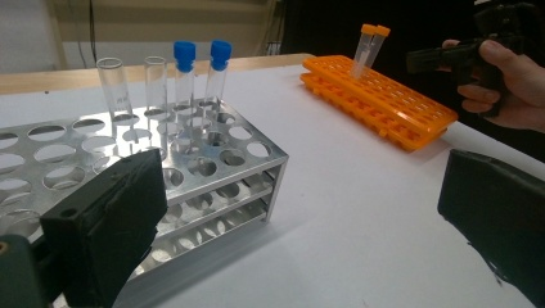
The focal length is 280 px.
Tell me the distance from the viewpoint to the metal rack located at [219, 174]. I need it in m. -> ~0.178 m
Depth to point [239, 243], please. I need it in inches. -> ~8.9 in
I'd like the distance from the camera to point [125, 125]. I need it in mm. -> ~196 mm
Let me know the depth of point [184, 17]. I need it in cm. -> ~152.7 cm
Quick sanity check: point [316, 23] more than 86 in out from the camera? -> nope
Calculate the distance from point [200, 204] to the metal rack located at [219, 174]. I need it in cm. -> ~3.1 cm
